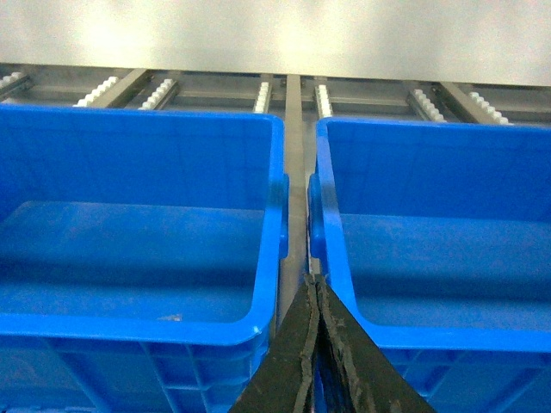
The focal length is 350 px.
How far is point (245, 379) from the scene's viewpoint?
251 mm

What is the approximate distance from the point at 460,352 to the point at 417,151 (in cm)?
31.5

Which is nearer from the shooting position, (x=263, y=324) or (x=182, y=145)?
(x=263, y=324)

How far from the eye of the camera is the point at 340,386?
6.8 centimetres

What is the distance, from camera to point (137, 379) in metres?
0.248

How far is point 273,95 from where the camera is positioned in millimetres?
1028

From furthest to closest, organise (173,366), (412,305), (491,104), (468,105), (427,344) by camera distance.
1. (491,104)
2. (468,105)
3. (412,305)
4. (173,366)
5. (427,344)

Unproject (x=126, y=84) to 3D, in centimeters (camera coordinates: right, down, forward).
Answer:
(-41.7, -34.4, 92.7)

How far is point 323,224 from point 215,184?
25.4 cm

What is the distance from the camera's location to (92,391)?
0.858ft

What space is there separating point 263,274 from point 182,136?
28.4 centimetres

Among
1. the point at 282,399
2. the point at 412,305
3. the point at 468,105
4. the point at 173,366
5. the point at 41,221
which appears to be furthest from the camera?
the point at 468,105

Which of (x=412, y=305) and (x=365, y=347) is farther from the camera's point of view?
(x=412, y=305)

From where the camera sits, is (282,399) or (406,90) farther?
(406,90)

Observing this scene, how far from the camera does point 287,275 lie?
425mm

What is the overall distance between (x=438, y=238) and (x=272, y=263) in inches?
13.79

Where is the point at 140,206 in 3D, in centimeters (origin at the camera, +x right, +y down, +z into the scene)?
(-21.8, -0.8, 53.6)

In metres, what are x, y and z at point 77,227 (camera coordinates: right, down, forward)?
(-0.298, 0.023, 0.504)

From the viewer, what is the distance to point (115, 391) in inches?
10.44

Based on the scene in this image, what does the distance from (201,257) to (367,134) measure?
0.902 ft

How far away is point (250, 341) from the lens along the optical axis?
8.65 inches

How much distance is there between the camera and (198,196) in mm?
523

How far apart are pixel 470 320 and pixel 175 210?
0.432 meters
